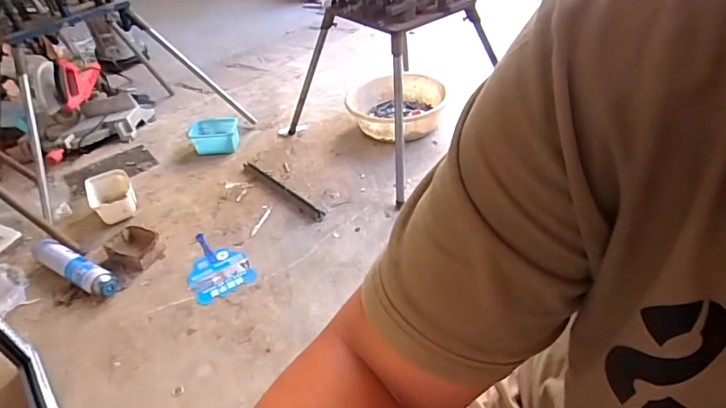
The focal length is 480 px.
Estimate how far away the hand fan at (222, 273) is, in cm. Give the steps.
Endpoints: (202, 233), (202, 305)
Real span ≈ 19.7 cm
Span in the image = 305 − 233 = 72 px
Distance = focal length × real span / span in the image = 480 × 19.7 / 72 = 131.3 cm
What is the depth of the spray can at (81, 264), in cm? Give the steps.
Endpoints: (36, 244), (115, 292)
Real span ≈ 25.5 cm
Span in the image = √((115 − 36)² + (292 − 244)²) = 92 px
Distance = focal length × real span / span in the image = 480 × 25.5 / 92 = 133.0 cm
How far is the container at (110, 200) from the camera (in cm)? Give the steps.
Endpoints: (104, 172), (119, 222)
Real span ≈ 16.8 cm
Span in the image = √((119 − 104)² + (222 − 172)²) = 52 px
Distance = focal length × real span / span in the image = 480 × 16.8 / 52 = 155.1 cm
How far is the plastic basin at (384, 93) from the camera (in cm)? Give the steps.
Endpoints: (344, 105), (446, 93)
Real span ≈ 38.1 cm
Span in the image = √((446 − 344)² + (105 − 93)²) = 103 px
Distance = focal length × real span / span in the image = 480 × 38.1 / 103 = 177.6 cm
